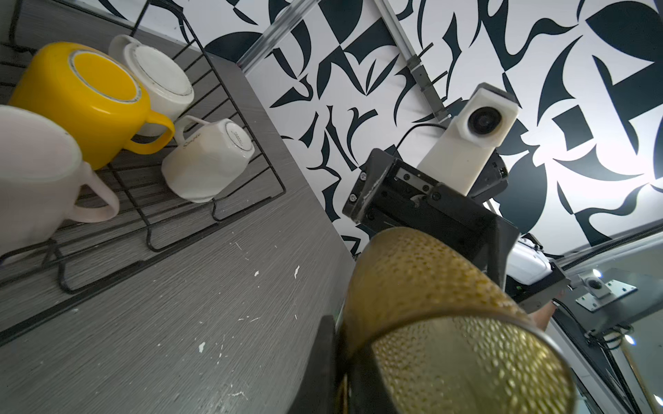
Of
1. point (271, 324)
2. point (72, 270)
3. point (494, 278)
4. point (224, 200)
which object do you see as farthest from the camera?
point (224, 200)

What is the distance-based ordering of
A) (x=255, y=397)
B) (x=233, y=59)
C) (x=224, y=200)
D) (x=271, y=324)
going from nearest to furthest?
(x=255, y=397), (x=271, y=324), (x=224, y=200), (x=233, y=59)

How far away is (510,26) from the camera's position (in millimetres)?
594

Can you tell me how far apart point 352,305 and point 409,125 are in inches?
27.76

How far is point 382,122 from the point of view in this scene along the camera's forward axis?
0.727m

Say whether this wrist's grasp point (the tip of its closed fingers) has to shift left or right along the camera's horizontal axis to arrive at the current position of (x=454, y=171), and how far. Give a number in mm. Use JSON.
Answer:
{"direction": "right", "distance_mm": 103}

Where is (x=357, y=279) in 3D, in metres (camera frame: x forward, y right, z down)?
(0.093, 0.007, 0.031)

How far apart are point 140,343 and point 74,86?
24.0 cm

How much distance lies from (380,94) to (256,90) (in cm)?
43.1

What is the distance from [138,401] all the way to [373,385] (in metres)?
0.305

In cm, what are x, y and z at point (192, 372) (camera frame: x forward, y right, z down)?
(27.5, -17.6, 19.5)

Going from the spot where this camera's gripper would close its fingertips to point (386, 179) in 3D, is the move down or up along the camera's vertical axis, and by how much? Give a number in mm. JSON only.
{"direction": "up", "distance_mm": 68}

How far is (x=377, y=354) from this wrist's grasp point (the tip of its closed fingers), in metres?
0.023

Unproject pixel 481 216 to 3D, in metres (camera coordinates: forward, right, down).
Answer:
(0.194, 0.118, 0.015)

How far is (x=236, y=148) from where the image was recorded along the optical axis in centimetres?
31.5

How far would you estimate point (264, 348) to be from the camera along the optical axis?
365 mm

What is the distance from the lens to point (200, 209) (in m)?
0.381

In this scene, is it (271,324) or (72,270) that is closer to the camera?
(72,270)

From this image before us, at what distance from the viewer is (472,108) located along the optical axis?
0.558 feet

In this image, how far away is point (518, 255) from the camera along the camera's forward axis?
1.167 ft

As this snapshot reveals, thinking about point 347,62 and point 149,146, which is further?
point 347,62

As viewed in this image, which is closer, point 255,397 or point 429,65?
point 255,397

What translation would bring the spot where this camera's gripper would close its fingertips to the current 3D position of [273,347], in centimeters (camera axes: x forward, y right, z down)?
(28.7, -10.9, 18.0)

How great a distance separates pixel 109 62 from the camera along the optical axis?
0.225 m

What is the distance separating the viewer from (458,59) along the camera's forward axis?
2.096 ft

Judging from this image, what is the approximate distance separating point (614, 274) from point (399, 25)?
0.881m

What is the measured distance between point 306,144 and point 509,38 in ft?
2.062
